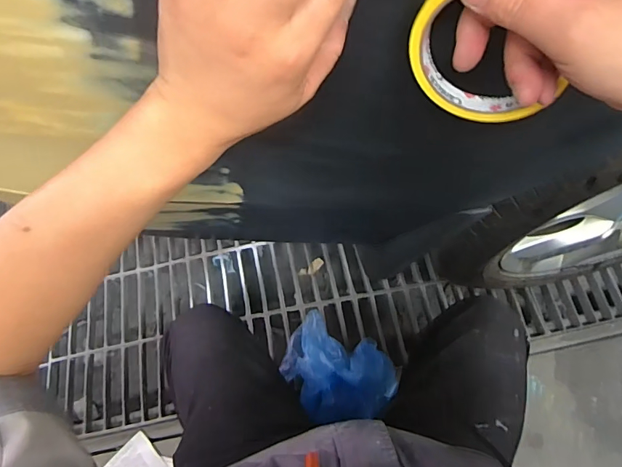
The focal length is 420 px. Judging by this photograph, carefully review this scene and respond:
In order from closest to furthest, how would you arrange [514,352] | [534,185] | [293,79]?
[293,79] < [534,185] < [514,352]

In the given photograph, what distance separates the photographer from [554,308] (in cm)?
103.0

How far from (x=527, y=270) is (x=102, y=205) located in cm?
89.3

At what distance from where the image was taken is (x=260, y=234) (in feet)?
2.000

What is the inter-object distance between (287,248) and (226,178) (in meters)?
0.628

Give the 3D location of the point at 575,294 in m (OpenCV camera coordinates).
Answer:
(0.665, 0.155, 1.052)

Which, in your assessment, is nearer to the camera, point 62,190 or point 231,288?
point 62,190

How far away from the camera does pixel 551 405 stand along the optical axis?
2.997 ft

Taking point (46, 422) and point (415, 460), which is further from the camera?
point (415, 460)

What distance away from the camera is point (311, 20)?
20.9cm

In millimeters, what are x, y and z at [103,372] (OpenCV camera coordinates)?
(-481, 321, 969)

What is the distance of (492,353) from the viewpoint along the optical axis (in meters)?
0.667

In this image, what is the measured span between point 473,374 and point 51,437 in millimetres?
587

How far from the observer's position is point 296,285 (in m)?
1.009

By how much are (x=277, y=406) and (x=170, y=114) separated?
533 millimetres

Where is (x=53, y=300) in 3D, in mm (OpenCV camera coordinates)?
(-166, 43, 269)

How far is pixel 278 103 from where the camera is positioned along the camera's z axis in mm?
243

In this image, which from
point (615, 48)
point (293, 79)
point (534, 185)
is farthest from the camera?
point (534, 185)

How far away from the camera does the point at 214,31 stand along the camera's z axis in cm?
21.1

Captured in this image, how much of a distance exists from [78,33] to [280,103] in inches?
5.27

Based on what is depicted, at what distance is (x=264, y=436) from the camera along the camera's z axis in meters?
0.617

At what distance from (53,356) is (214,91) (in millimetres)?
996

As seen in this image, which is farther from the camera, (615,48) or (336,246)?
(336,246)
